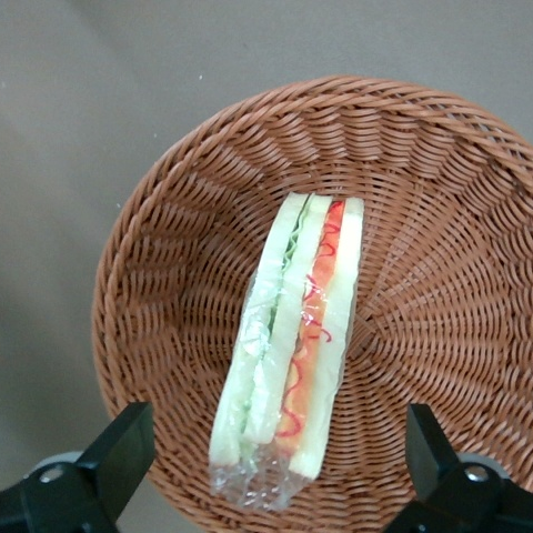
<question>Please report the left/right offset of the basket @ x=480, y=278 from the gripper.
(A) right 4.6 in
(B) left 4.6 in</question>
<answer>(A)</answer>
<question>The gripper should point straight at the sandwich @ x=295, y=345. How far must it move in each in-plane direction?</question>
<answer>right 0.1 in, then up 0.5 in</answer>
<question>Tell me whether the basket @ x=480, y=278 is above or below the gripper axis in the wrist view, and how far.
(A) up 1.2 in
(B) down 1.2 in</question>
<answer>(A)</answer>
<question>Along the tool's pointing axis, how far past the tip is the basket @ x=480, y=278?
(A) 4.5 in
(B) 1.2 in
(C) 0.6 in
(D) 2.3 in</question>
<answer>(A)</answer>
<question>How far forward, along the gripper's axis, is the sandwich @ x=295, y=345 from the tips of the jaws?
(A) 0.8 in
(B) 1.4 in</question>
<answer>(B)</answer>
